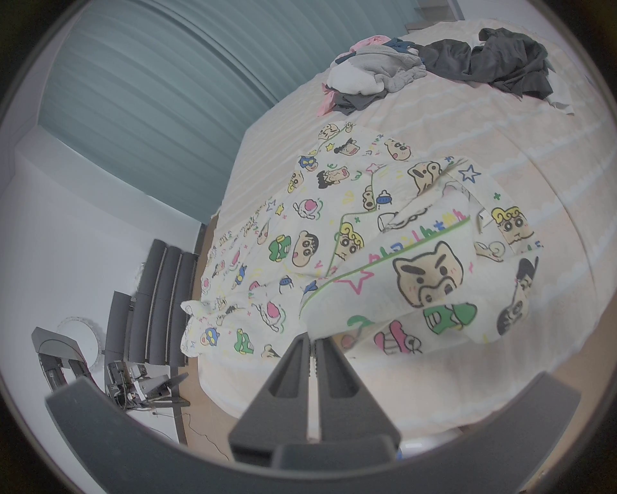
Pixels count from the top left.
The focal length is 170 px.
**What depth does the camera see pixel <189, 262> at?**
1621 mm.

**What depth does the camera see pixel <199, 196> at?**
1654 mm.

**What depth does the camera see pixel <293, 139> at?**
455 mm.

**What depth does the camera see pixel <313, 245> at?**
233 mm.

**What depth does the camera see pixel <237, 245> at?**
369 mm.

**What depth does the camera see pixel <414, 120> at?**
222 mm.

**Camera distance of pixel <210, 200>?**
1747 mm.

